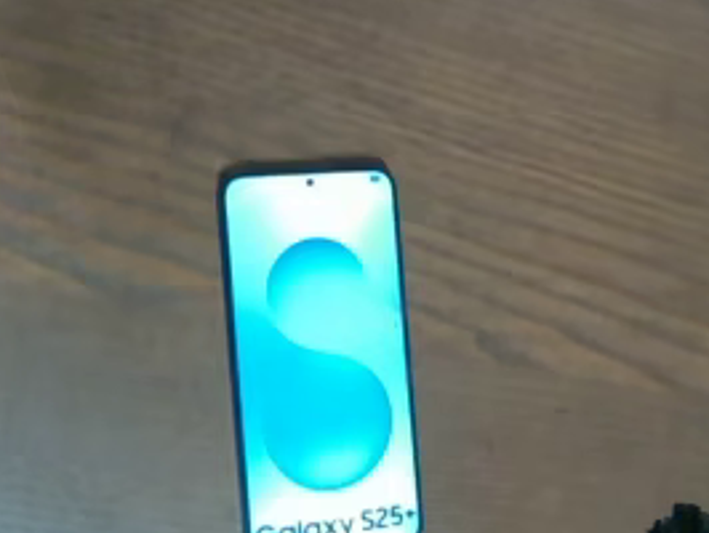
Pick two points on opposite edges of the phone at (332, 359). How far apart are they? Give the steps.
Actual span ≈ 7.5 cm
Edges: (232, 367), (408, 353)
Span in pixels = √((408 - 232)² + (367 - 353)²) = 177 px
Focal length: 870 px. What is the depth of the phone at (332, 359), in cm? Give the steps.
Depth = focal length · actual span / span in pixels = 870 · 7.5 / 177 = 36.9 cm
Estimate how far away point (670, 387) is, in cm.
41.0
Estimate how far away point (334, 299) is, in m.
0.356
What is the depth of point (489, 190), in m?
0.389
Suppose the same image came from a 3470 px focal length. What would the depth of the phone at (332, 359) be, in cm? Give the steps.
Depth = focal length · actual span / span in pixels = 3470 · 7.5 / 177 = 147.0 cm
